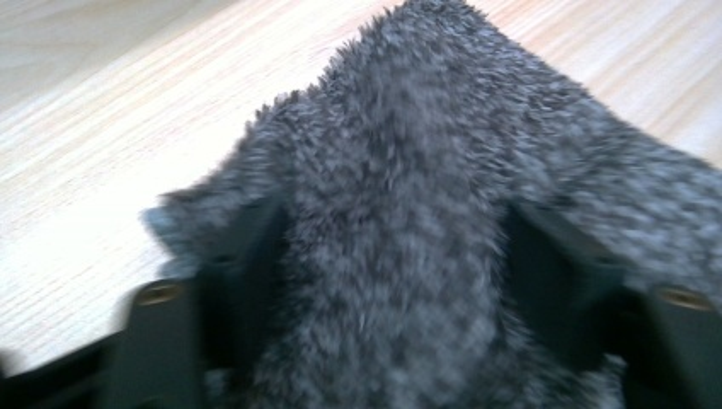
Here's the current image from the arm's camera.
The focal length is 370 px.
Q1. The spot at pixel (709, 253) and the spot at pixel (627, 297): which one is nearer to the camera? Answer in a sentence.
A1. Weighing the spot at pixel (709, 253) against the spot at pixel (627, 297) for camera distance, the nearer is the spot at pixel (627, 297).

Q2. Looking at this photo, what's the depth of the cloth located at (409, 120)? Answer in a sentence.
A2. The z-distance from the camera to the cloth located at (409, 120) is 11.1 cm.

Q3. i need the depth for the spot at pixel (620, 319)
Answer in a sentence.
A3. The distance from the camera to the spot at pixel (620, 319) comes out to 6.7 cm.

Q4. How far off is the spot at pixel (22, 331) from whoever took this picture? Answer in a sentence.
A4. The distance from the camera to the spot at pixel (22, 331) comes out to 10.3 cm.

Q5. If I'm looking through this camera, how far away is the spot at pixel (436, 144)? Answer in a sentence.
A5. The depth of the spot at pixel (436, 144) is 10.8 cm.

